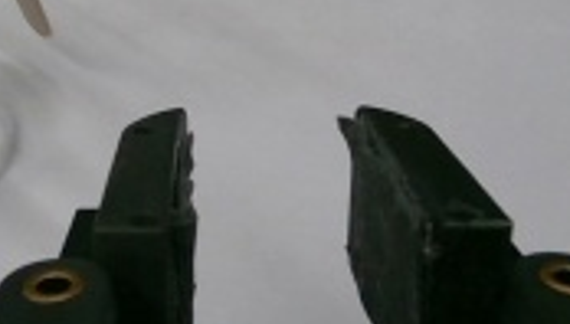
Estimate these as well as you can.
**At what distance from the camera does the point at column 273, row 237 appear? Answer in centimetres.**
Depth: 28.3 centimetres.

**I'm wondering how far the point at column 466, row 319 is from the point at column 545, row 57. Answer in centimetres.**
Looks like 29.7 centimetres.

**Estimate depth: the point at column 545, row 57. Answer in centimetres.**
That's 34.7 centimetres.

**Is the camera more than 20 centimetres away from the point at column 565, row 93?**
Yes.

